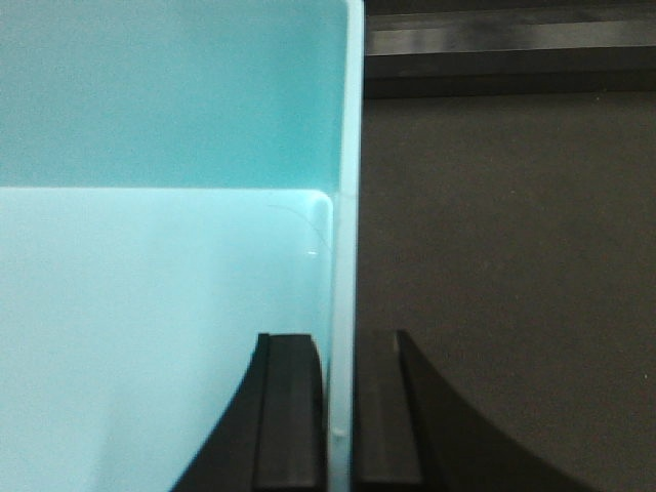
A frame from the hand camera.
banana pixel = No banana in view
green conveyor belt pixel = Not visible
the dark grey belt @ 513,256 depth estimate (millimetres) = 606
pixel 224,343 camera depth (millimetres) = 217
